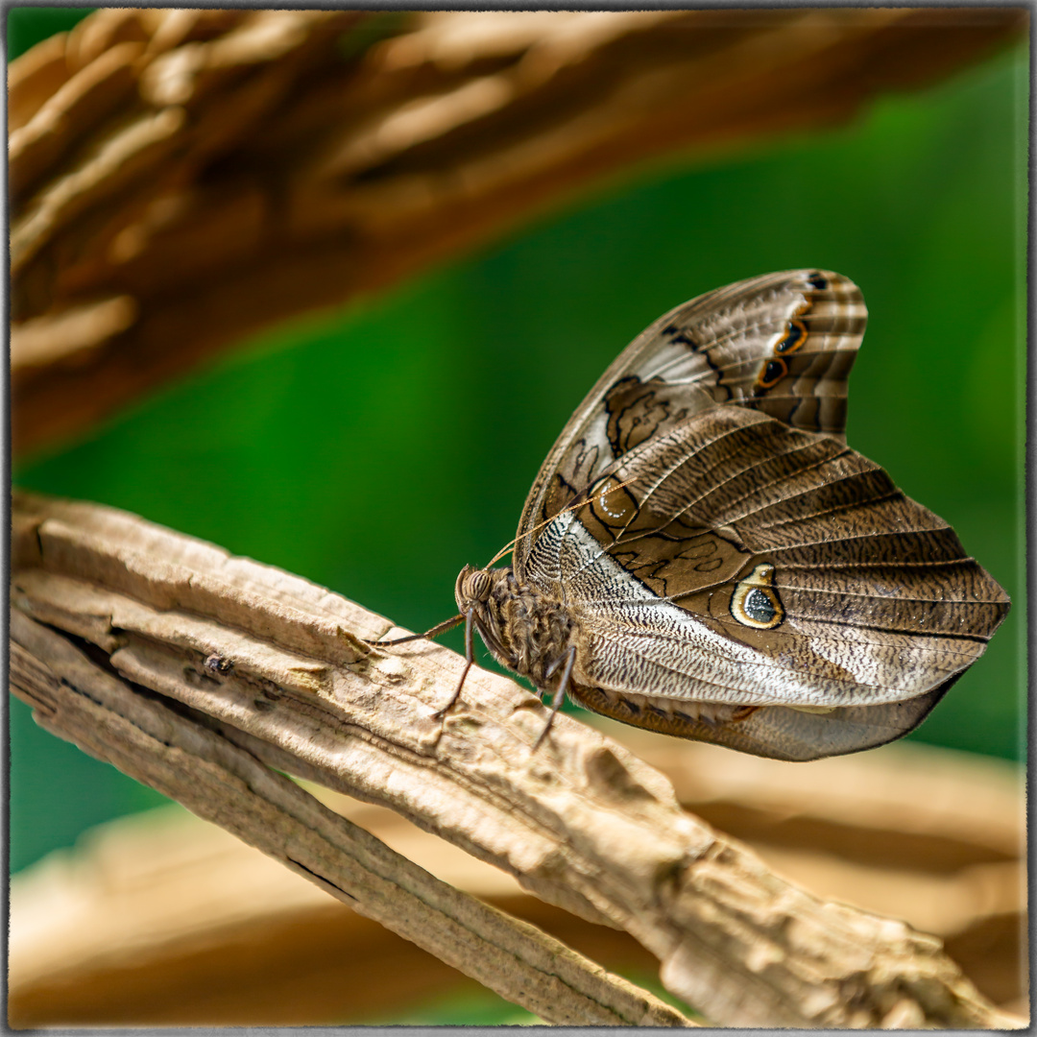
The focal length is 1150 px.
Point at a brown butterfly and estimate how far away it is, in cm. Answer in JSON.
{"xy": [735, 544], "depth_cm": 13.3}
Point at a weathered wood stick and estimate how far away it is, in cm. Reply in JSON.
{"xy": [476, 768], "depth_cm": 11.7}
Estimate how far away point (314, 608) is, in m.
0.127
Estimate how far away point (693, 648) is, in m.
0.130
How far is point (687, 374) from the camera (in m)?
0.140
